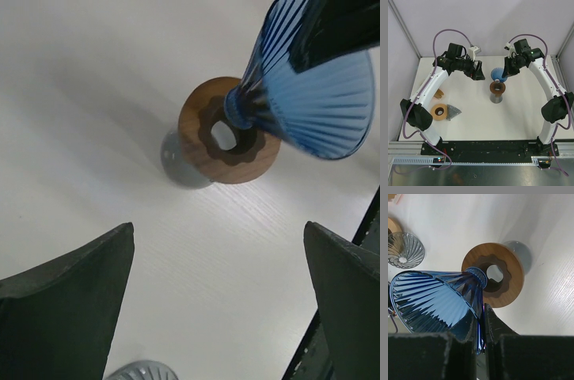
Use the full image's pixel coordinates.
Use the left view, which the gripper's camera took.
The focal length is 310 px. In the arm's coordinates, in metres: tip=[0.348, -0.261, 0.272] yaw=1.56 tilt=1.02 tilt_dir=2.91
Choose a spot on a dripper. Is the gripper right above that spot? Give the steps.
Dripper: at (322, 104)
Where the gripper would land: (152, 226)
Gap right in the image ~ 0.085 m
Gap up in the image ~ 0.083 m
Image right, in the arm's axes = (cos(yaw), sin(yaw)) = (cos(1.56), sin(1.56)) = (0.011, 1.000)
Image up, in the arm's axes = (-sin(yaw), cos(yaw)) = (-1.000, 0.011)
Move = gap right * image right + gap up * image up = 0.085 * (0.011, 1.000) + 0.083 * (-1.000, 0.011) = (-0.082, 0.086) m
Goal = tip + move = (0.348, -0.261) + (-0.082, 0.086) = (0.266, -0.175) m
Length of the move = sqrt((-0.082)**2 + 0.086**2) = 0.119 m
Lined up (within 0.02 m)? 0.119 >= 0.02, so no
